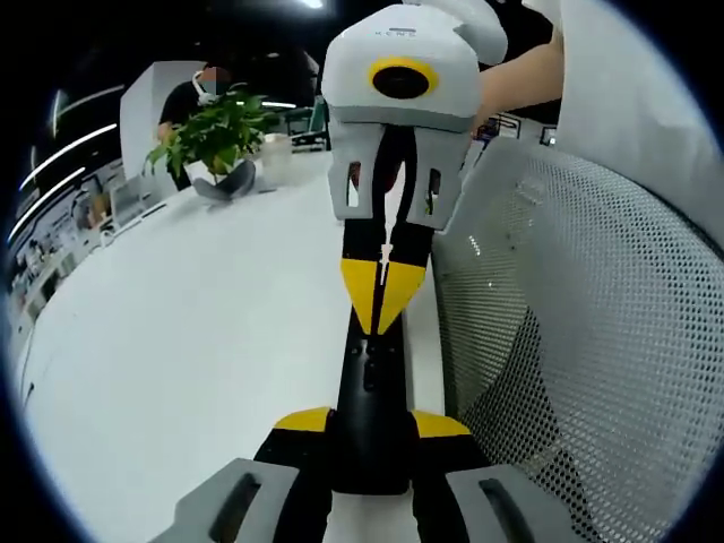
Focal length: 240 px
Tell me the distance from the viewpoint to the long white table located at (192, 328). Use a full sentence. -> The estimated depth of the long white table located at (192, 328) from the camera is 17.1 cm.
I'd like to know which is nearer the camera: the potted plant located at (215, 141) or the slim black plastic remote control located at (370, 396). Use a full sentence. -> The nearer to the camera, of the potted plant located at (215, 141) and the slim black plastic remote control located at (370, 396), is the slim black plastic remote control.
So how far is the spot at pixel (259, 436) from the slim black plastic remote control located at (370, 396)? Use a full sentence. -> The actual distance between the spot at pixel (259, 436) and the slim black plastic remote control located at (370, 396) is close to 7.1 cm.
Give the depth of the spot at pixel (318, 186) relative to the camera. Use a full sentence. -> Seen from the camera, the spot at pixel (318, 186) lies at a depth of 53.3 cm.
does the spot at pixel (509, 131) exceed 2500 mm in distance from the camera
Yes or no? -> yes
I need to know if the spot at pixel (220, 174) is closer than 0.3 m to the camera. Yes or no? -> no
